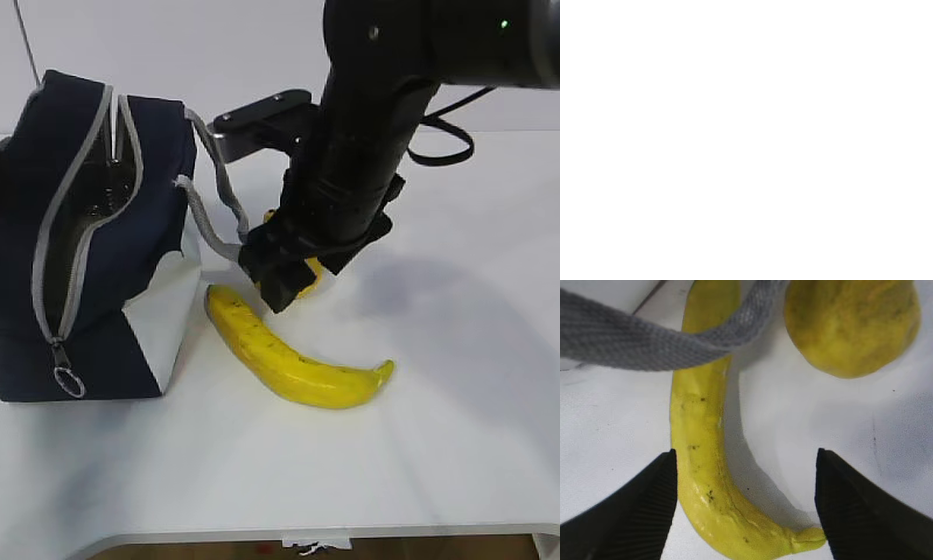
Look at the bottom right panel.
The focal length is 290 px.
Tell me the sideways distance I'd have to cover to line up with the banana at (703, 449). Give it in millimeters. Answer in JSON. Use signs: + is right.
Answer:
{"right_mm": -26}
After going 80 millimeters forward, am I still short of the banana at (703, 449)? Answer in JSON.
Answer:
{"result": false}
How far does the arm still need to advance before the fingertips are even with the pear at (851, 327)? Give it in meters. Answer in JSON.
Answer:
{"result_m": 0.048}
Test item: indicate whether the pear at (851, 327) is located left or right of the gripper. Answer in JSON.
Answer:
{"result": "right"}
